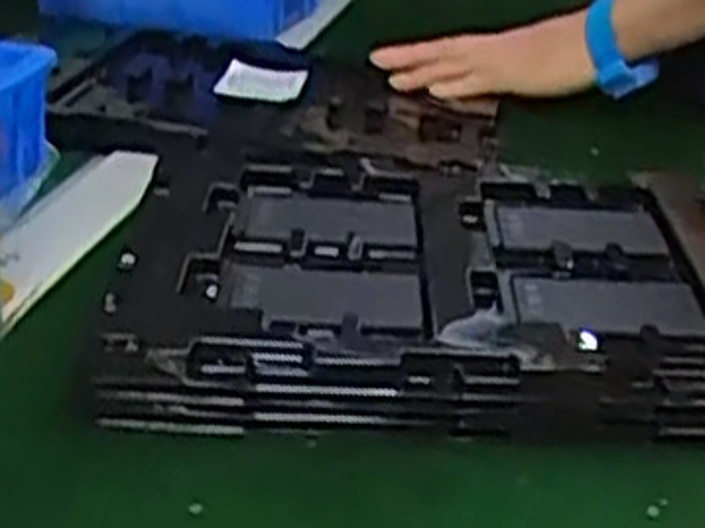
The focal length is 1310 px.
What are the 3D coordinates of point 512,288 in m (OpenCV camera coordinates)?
(0.067, 0.010, 0.542)

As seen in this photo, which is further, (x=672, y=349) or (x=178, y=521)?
(x=672, y=349)

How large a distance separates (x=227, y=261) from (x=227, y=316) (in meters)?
0.051

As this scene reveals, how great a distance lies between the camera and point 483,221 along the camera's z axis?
23.71 inches

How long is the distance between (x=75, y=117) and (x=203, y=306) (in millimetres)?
265

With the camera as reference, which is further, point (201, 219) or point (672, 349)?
point (201, 219)

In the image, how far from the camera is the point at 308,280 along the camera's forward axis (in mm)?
534

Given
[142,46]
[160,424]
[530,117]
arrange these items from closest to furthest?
[160,424], [530,117], [142,46]

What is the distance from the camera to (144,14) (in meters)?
0.940

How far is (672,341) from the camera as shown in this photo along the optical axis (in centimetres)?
49.5

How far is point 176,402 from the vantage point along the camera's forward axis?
1.545 ft

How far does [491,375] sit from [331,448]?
0.207ft

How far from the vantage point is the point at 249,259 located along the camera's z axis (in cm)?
55.2

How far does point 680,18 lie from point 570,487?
47.7cm

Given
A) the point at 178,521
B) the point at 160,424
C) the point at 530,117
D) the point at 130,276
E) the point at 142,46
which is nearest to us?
the point at 178,521

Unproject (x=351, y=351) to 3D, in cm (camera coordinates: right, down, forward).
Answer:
(0.0, 3.2, 48.4)

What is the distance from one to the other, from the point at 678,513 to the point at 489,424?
2.89 inches

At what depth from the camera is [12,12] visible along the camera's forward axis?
3.702ft

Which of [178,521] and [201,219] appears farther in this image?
[201,219]

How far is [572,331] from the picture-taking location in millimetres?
502

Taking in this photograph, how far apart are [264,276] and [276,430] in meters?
0.081

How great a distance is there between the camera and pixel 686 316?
51.6cm

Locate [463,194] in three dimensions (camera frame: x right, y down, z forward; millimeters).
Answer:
(54, -34, 633)
